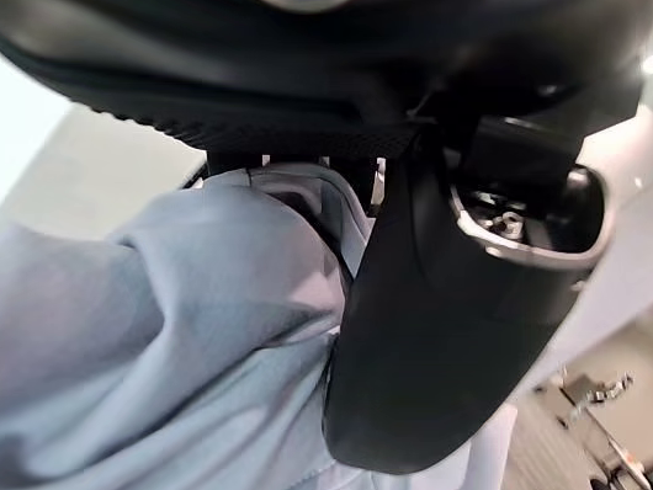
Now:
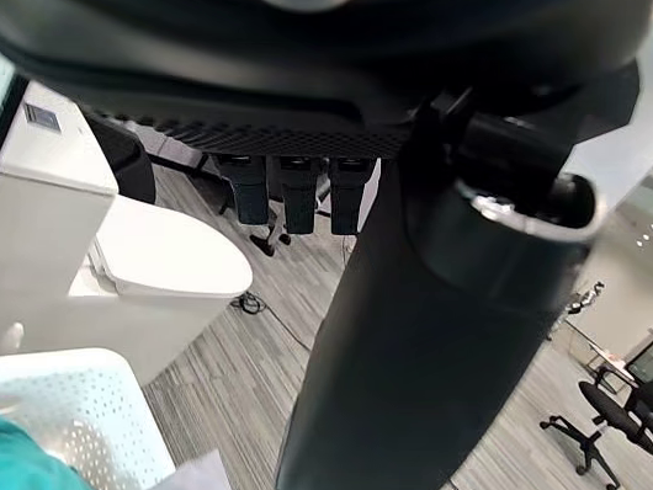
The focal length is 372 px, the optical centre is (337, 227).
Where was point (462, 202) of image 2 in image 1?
moved
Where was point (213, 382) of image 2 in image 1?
hidden
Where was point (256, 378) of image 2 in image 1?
hidden
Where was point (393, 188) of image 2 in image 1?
on the gripper
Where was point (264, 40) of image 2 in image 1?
on the gripper
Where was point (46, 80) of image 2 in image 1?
on the gripper
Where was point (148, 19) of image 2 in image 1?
on the gripper
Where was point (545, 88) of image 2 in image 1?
on the gripper
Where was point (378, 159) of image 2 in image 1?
on the gripper
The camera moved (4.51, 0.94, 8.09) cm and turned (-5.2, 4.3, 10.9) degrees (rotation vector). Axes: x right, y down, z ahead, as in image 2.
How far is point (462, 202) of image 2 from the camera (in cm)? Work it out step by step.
Same point in image 1: it moved, so can't triangulate
Depth ≈ 6.8 cm
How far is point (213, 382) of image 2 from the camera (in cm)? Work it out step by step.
Same point in image 1: hidden, so can't triangulate
Depth ≈ 110.2 cm
